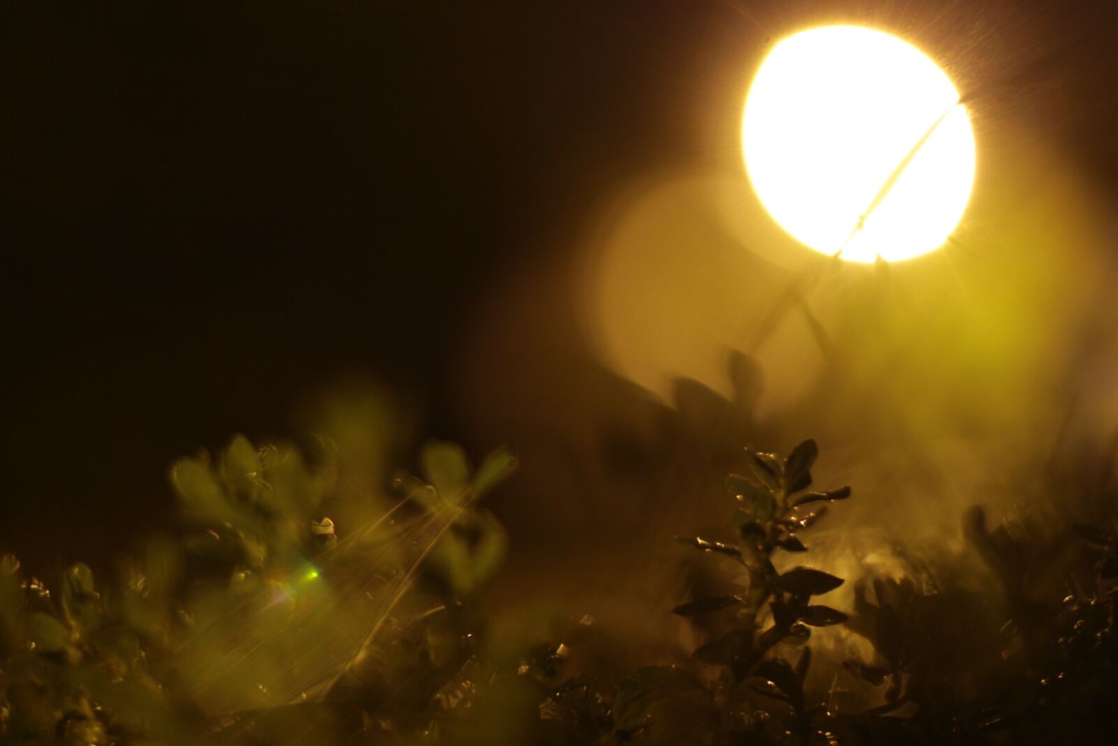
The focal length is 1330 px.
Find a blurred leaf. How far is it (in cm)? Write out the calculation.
Pixel: (648, 693)
Edge pixels: (613, 717), (687, 671)
Apparent size = √((687 - 613)² + (717 - 671)²) = 87 px
Real size ≈ 1.1 cm
Distance = focal length · real size / apparent size = 1330 · 1.1 / 87 = 16.8 cm
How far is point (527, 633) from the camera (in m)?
0.177
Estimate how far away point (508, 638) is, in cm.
17.7
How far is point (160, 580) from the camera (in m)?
0.193
